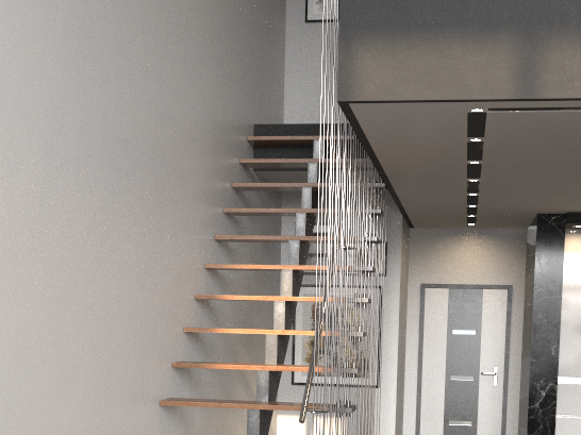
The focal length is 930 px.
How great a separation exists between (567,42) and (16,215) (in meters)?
2.55

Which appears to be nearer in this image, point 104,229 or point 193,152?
point 104,229

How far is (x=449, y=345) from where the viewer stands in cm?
1002

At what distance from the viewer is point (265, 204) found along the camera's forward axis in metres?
8.59

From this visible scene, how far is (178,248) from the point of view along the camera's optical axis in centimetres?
602

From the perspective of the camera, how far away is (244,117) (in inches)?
308

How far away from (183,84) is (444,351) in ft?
16.5

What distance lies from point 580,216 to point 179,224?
161 inches

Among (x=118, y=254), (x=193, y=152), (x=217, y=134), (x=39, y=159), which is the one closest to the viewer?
(x=39, y=159)

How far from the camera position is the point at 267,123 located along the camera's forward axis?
8694 millimetres

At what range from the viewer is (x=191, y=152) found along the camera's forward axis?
6.34 m

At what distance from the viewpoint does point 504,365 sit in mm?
9887

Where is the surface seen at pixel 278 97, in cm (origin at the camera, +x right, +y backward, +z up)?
(-11, -916, 110)

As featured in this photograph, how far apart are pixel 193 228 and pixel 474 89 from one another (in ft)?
8.15

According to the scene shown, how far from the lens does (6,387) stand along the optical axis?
3.74 meters

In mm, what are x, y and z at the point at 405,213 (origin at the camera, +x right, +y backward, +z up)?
(1086, -8934, 34)

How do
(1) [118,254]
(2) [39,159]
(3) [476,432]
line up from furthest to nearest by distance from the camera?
1. (3) [476,432]
2. (1) [118,254]
3. (2) [39,159]

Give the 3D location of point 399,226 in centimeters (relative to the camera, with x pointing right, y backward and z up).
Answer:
(105, -909, -9)

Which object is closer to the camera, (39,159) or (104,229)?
(39,159)

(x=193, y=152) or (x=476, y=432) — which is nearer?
(x=193, y=152)

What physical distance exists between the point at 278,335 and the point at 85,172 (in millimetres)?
1907

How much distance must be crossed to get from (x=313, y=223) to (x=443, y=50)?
2.97 meters

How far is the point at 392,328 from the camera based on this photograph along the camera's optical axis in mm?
8994
